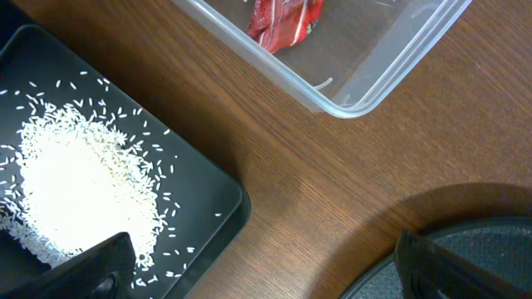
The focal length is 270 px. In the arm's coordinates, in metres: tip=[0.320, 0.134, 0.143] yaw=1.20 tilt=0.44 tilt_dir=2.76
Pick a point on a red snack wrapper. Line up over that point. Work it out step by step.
Red snack wrapper: pixel (285, 17)
Where the gripper would land: (264, 183)
Gap right in the picture ≈ 0.015 m
Gap up in the picture ≈ 0.138 m
Picture right, in the arm's axes = (cos(yaw), sin(yaw)) = (cos(1.20), sin(1.20)) = (0.362, 0.932)
Picture up, in the arm's axes = (-sin(yaw), cos(yaw)) = (-0.932, 0.362)
Move = gap right × picture right + gap up × picture up = 0.015 × (0.362, 0.932) + 0.138 × (-0.932, 0.362) = (-0.123, 0.064) m
Target = tip + move = (0.320, 0.134) + (-0.123, 0.064) = (0.197, 0.198) m
Length of the move = √((-0.123)² + 0.064²) = 0.139 m
Lined up before moving (within 0.02 m)? 0.139 ≥ 0.02, so no
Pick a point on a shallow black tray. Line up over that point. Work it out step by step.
Shallow black tray: pixel (37, 61)
Where the gripper would land: (264, 183)
Gap right in the picture ≈ -0.201 m
Gap up in the picture ≈ 0.108 m
Picture right, in the arm's axes = (cos(yaw), sin(yaw)) = (cos(1.20), sin(1.20)) = (0.362, 0.932)
Picture up, in the arm's axes = (-sin(yaw), cos(yaw)) = (-0.932, 0.362)
Move = gap right × picture right + gap up × picture up = -0.201 × (0.362, 0.932) + 0.108 × (-0.932, 0.362) = (-0.173, -0.148) m
Target = tip + move = (0.320, 0.134) + (-0.173, -0.148) = (0.147, -0.014) m
Length of the move = √((-0.173)² + (-0.148)²) = 0.228 m
Lined up before moving (within 0.02 m)? 0.228 ≥ 0.02, so no
